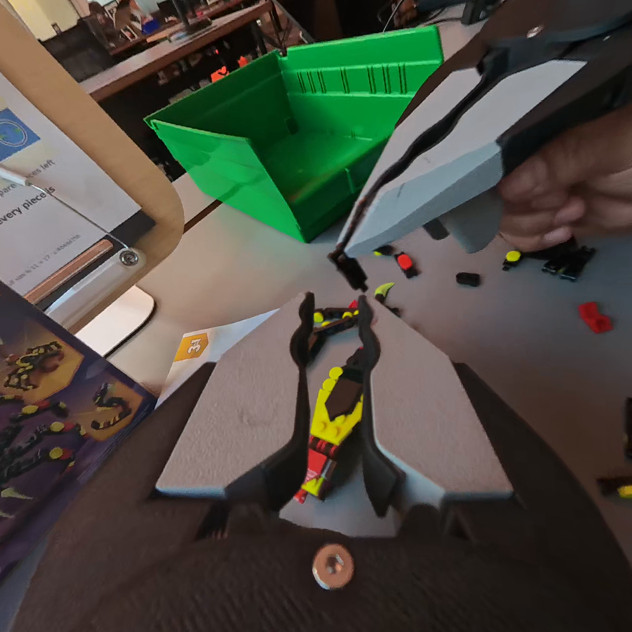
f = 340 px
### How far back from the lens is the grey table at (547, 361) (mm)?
174 mm.

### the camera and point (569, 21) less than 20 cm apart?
Yes.

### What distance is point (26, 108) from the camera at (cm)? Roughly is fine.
25 cm.

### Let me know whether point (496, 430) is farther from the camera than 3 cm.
Yes.

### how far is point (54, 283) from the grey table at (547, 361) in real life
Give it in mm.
311 mm.

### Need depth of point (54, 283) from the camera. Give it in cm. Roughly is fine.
24 cm.

